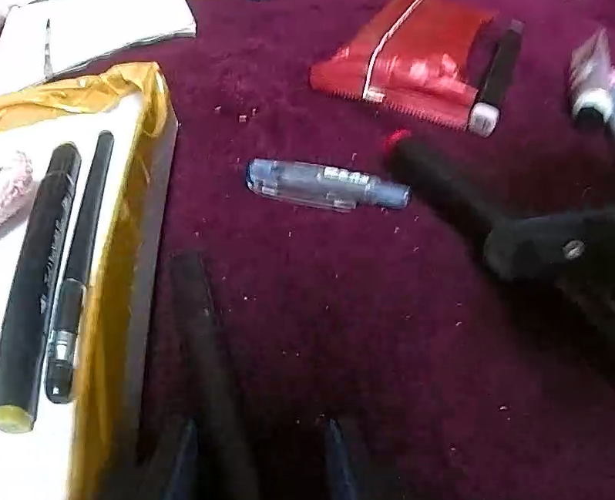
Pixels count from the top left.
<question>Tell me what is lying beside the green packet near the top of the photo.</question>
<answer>The packet is red rather than green, and a dark marker-like stick with a pale end lies beside it.</answer>
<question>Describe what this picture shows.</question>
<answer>Several pens and markers lie on a dark purple cloth and on a white surface edged with yellow tape, along with a shiny red packet and dark gripper-like parts reaching into view.</answer>
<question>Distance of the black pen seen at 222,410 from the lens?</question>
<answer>Around 128mm.</answer>
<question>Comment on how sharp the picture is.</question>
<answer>The picture is somewhat soft and blurry, with little fine detail visible.</answer>
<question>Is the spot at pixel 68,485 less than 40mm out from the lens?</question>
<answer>No.</answer>
